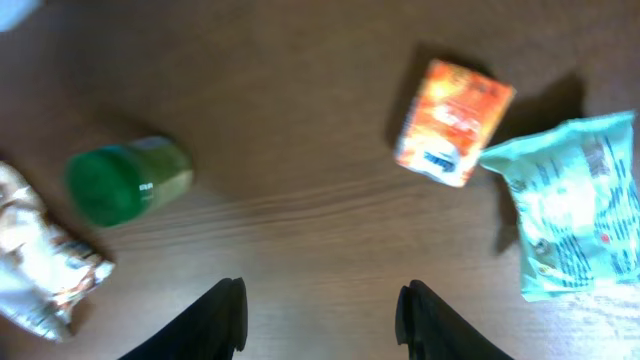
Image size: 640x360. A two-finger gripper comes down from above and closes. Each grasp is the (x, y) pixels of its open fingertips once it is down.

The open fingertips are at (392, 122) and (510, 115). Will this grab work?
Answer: Yes

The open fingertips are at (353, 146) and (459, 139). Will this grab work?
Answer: No

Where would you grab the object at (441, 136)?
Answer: [[398, 105], [495, 142]]

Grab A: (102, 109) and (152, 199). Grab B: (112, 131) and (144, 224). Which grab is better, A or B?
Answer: B

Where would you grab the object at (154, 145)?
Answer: [[103, 135], [146, 223]]

